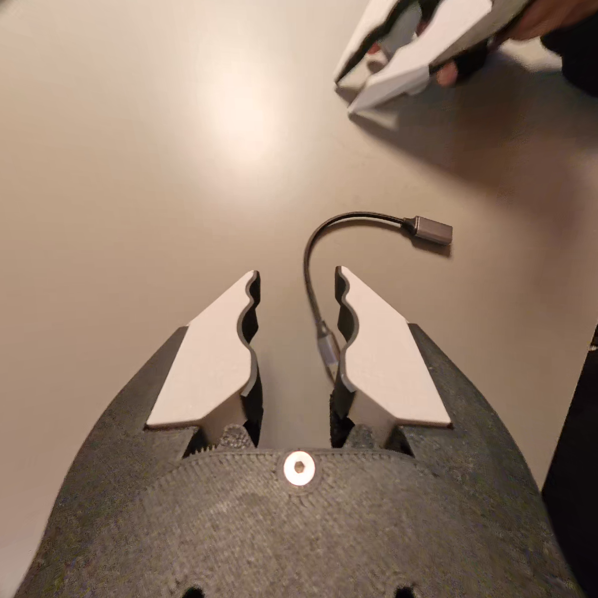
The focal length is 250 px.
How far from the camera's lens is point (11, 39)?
0.20 m

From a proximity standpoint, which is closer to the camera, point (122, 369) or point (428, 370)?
point (428, 370)

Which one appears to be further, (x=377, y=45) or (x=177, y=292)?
(x=377, y=45)

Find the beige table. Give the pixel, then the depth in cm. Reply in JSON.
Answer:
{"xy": [162, 129], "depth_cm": 20.6}

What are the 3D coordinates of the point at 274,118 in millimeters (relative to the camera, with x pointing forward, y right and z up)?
(218, -21, 156)

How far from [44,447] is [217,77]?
30.9 cm

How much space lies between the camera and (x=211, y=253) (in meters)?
0.19

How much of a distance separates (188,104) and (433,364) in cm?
26.4

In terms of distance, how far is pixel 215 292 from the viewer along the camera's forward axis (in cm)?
18.9

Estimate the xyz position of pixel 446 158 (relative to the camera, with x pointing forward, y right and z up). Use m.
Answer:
(0.229, 0.135, 0.128)

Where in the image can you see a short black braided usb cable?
[310, 246]

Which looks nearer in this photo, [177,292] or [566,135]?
[177,292]

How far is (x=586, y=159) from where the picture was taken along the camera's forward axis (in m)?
0.24

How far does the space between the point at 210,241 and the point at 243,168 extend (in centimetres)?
6.8

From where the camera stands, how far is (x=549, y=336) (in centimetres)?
21.0

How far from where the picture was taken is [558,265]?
22.2cm

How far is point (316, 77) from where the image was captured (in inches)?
9.02

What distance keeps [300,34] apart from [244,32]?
0.171 feet

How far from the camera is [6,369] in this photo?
16.7 cm
